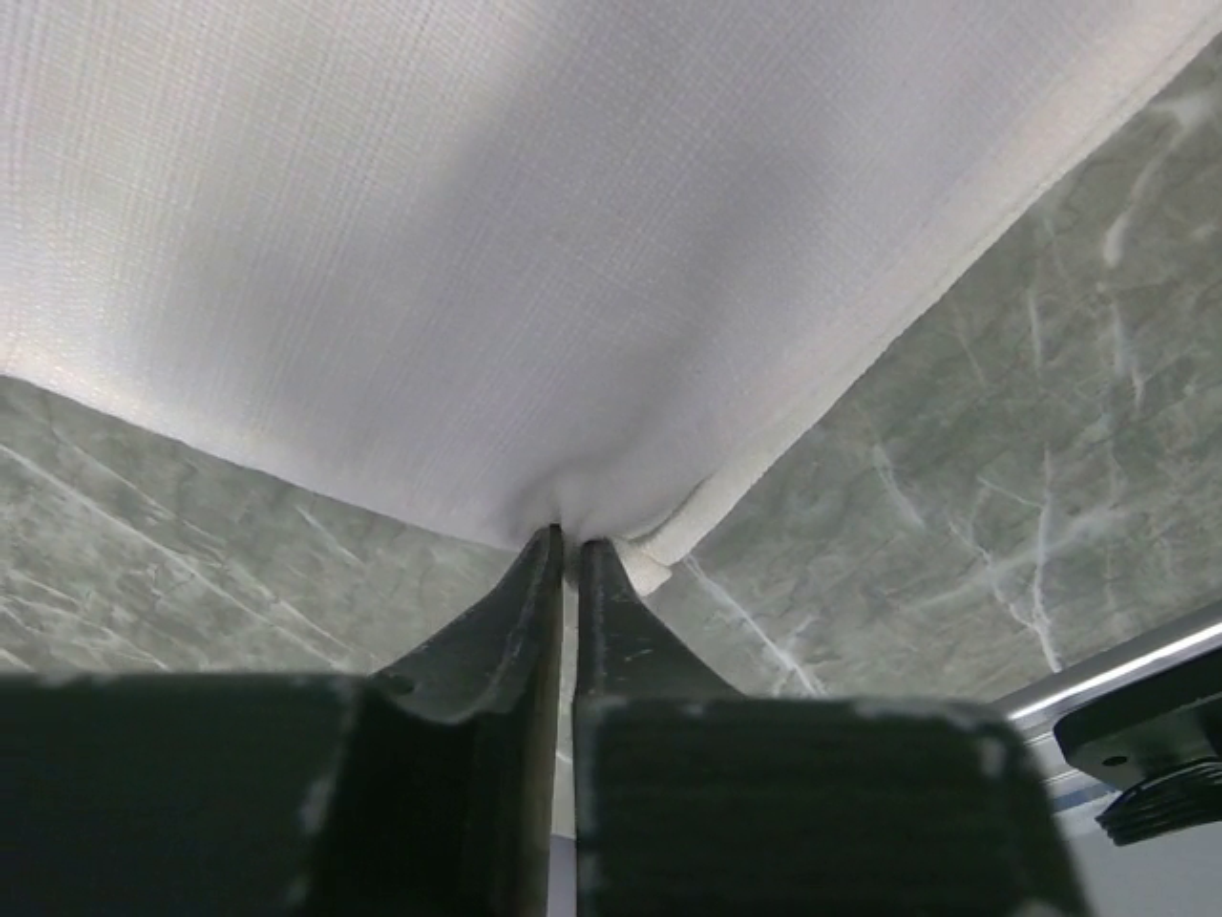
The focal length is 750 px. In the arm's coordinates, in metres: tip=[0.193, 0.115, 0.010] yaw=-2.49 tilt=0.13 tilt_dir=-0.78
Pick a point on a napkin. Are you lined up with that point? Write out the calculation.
Napkin: pixel (573, 251)
Where the gripper would land: (580, 528)
Error right in the picture ≈ 0.001 m
Error up in the picture ≈ 0.062 m
Picture right, in the arm's axes = (cos(yaw), sin(yaw)) = (cos(-2.49), sin(-2.49)) = (-0.795, -0.606)
Picture up, in the arm's axes = (-sin(yaw), cos(yaw)) = (0.606, -0.795)
Move = error right · picture right + error up · picture up = 0.001 · (-0.795, -0.606) + 0.062 · (0.606, -0.795) = (0.037, -0.050) m
New position = tip + move = (0.193, 0.115) + (0.037, -0.050) = (0.230, 0.065) m
Length of the move = √(0.037² + (-0.050)²) = 0.062 m
Lined up (within 0.02 m)? 0.062 ≥ 0.02, so no
